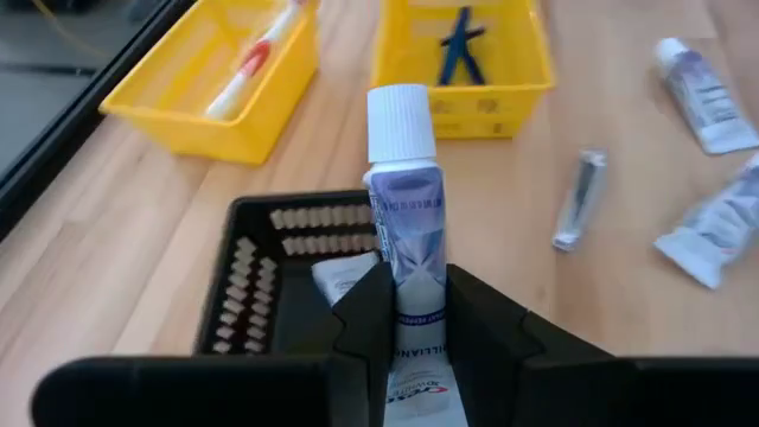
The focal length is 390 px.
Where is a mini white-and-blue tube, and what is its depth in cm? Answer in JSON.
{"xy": [403, 195], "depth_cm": 8.7}
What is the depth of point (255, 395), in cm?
3.5
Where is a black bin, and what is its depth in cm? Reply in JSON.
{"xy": [279, 279], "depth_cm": 23.3}
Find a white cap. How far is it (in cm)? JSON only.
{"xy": [397, 119], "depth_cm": 9.2}
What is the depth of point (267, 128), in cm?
28.2
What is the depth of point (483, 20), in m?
0.339
